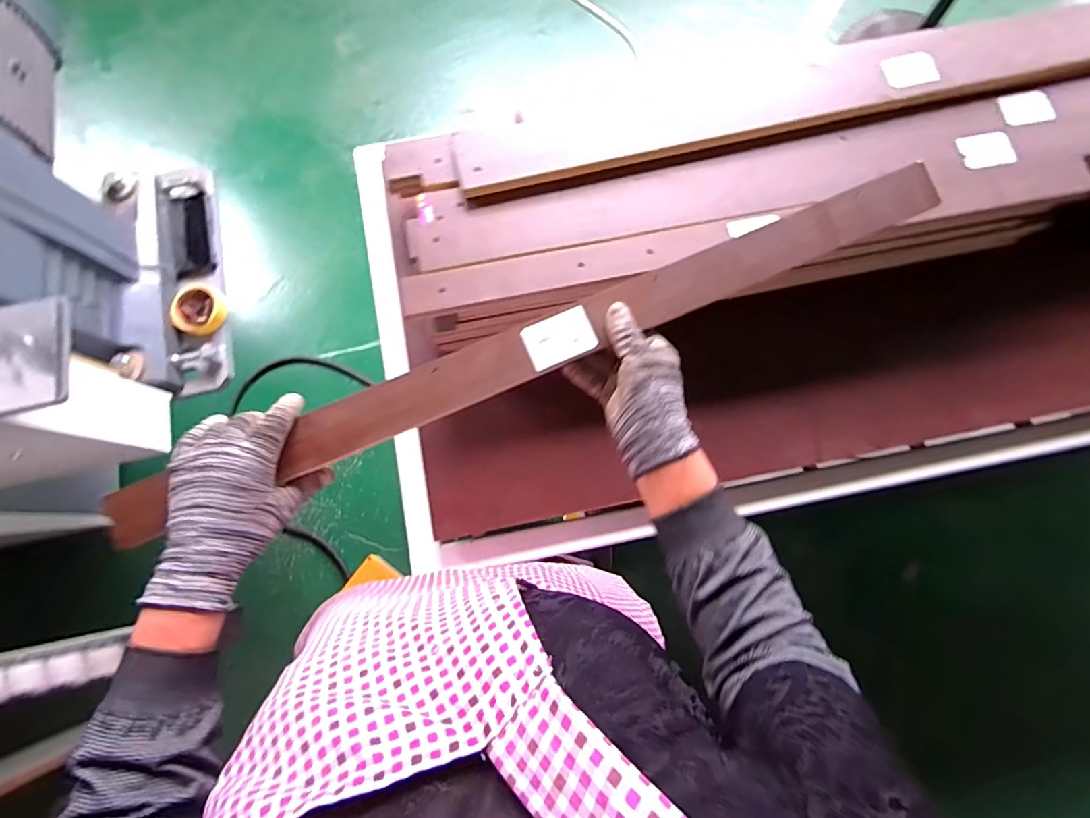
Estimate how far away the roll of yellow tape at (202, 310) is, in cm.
96.5
